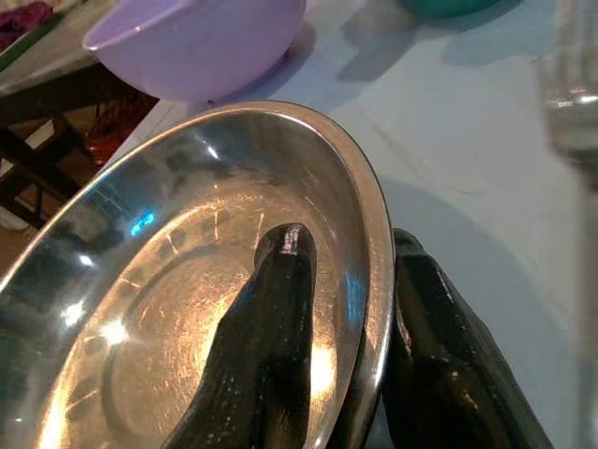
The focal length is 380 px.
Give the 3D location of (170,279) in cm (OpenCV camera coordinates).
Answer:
(-5.7, 2.6, 16.6)

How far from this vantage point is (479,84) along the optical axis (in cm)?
14.5

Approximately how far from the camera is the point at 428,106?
151mm

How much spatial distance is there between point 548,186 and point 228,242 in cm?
11.5

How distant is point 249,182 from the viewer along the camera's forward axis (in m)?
0.167

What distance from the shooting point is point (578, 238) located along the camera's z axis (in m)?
0.099

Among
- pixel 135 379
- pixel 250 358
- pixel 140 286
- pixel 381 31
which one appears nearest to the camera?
pixel 250 358

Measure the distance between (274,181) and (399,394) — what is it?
0.351 ft

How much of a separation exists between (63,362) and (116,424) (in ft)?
0.162

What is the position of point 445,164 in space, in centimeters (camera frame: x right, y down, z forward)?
(5.0, -1.9, 13.2)

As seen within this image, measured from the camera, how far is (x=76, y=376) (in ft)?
0.521

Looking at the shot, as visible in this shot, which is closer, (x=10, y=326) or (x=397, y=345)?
(x=397, y=345)

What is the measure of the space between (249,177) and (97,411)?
10.8 cm

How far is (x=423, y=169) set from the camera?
133 mm

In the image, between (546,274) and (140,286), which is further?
(140,286)

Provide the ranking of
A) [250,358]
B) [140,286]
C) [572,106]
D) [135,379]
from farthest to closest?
[140,286]
[135,379]
[572,106]
[250,358]

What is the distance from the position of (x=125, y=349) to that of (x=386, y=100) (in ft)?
0.493

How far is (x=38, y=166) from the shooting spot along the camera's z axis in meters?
1.258

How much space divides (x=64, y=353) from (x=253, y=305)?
14.3 centimetres

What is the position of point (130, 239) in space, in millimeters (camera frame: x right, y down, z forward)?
(-82, 10, 183)

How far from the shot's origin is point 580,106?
120 mm

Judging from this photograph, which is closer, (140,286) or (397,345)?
(397,345)

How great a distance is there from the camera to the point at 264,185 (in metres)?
0.163
